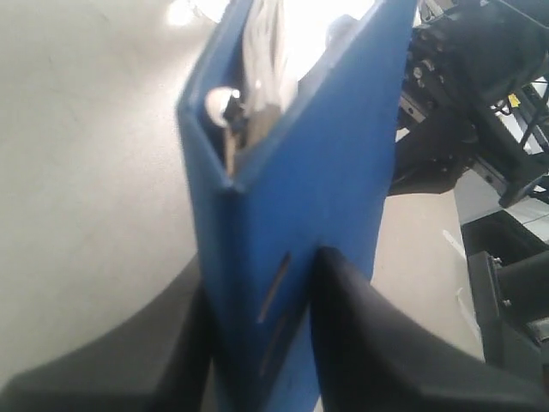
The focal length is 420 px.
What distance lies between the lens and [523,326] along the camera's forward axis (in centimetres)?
52.0

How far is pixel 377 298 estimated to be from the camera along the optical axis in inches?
3.61

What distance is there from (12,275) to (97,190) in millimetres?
59

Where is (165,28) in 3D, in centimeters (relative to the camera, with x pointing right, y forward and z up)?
(-8.2, 32.5, 12.1)

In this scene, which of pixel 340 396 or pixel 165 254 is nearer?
pixel 340 396

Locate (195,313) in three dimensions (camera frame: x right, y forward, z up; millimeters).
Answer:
(-15, 82, -25)

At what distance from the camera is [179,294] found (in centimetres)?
8.8

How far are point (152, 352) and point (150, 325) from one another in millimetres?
11

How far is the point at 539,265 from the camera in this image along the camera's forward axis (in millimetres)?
512

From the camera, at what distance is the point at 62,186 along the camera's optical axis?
7.89 inches

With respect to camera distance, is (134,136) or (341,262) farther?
(134,136)

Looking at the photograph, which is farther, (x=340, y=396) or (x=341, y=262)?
(x=341, y=262)

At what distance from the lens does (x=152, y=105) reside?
27.1cm

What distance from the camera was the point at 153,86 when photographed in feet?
0.925

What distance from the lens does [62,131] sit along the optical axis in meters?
0.215

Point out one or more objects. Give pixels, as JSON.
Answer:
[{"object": "blue binder", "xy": [326, 171]}]

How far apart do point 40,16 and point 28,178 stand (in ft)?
0.357

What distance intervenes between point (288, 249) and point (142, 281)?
0.130 m
